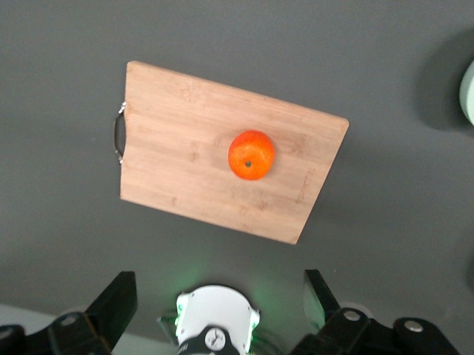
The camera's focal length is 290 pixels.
Tell me the distance from the viewpoint to the orange. [inches] Return JSON. -> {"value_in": 15.5}
What gripper opening do I need for the orange, in inches? Return JSON. -> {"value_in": 2.6}
